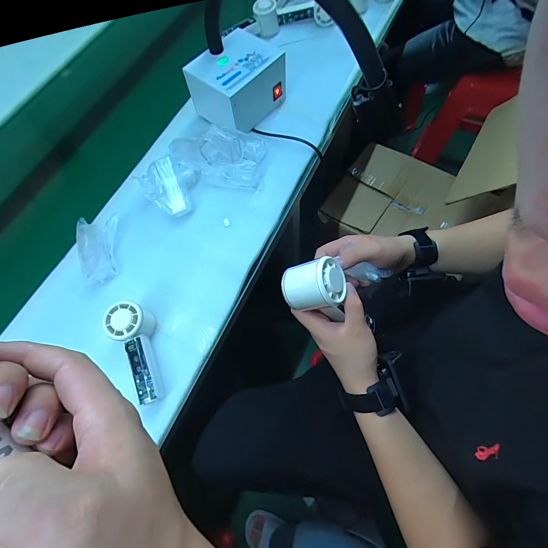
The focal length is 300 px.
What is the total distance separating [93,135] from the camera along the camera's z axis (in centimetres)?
108.1

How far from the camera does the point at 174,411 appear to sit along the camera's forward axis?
1.428 feet

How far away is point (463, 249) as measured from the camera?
42.9cm

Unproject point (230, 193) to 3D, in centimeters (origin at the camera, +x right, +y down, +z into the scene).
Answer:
(-8.2, -15.1, 56.2)

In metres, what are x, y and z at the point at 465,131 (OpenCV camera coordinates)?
(0.659, -0.490, 1.031)

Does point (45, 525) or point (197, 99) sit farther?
point (197, 99)

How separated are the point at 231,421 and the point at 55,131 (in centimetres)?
123.6

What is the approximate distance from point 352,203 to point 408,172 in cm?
24.2

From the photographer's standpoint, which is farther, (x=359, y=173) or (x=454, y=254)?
(x=359, y=173)

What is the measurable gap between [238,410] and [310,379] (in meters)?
0.161

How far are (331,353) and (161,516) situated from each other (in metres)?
0.261

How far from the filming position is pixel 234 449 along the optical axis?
59.4cm

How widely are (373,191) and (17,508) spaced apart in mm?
1068

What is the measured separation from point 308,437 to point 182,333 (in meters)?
0.355

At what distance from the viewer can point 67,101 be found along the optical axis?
0.962 metres

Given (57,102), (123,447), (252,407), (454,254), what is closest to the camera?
(123,447)

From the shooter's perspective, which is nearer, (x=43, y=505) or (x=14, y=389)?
(x=43, y=505)

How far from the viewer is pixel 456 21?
0.823m

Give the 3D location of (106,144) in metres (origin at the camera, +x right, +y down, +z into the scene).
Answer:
(-0.613, -0.473, 1.092)

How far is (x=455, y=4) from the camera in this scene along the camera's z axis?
0.816m

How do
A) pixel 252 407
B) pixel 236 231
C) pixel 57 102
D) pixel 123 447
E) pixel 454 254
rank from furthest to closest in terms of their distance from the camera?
pixel 57 102
pixel 252 407
pixel 236 231
pixel 454 254
pixel 123 447

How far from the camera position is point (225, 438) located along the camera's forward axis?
597 millimetres

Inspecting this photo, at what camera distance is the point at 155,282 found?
20.22 inches
